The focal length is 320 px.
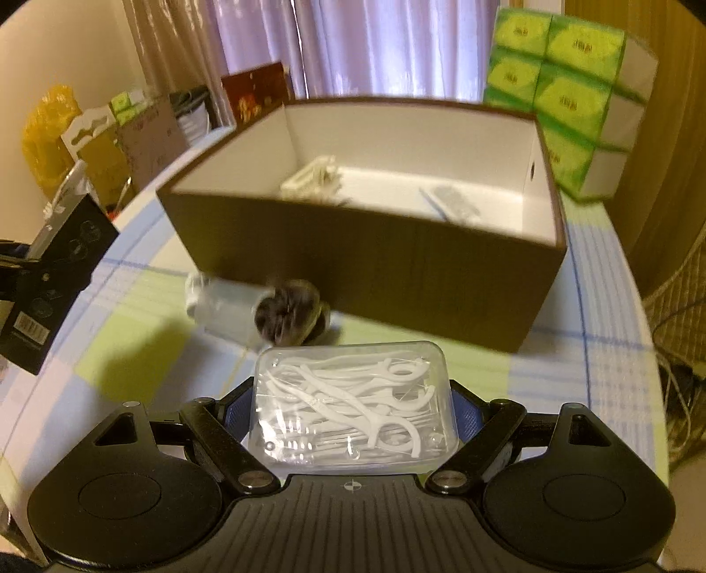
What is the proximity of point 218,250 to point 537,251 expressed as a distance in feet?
0.886

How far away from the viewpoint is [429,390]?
0.120 metres

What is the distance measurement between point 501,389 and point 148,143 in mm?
1413

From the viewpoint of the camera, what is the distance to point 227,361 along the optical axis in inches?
11.14

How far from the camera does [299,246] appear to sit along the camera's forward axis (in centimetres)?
24.6

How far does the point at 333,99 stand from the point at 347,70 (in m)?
1.123

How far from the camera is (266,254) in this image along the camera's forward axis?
10.72 inches

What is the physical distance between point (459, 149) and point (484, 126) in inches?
1.89

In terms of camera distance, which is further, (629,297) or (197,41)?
(197,41)

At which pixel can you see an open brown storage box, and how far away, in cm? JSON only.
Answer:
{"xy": [375, 269], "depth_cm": 23.4}

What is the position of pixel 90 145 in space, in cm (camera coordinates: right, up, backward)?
(-100.1, 61.1, -85.1)

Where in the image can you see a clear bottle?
(221, 304)

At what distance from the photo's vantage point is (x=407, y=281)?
231 millimetres

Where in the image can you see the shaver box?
(49,273)

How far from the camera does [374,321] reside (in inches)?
11.46

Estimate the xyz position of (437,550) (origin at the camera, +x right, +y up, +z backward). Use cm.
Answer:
(1.3, -3.8, -3.9)

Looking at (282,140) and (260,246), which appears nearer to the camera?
(260,246)

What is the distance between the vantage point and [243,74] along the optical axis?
39.9 centimetres

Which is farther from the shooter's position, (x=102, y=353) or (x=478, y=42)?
(x=478, y=42)

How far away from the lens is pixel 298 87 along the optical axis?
1.259m
